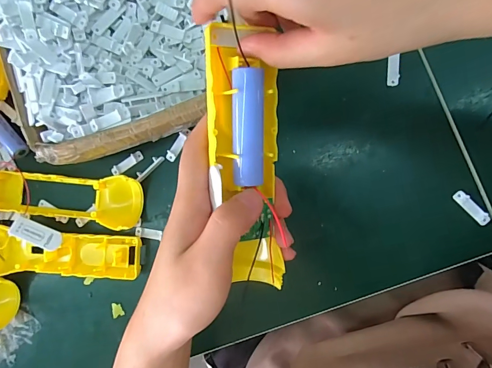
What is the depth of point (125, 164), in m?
0.355
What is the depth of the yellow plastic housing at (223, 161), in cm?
20.5
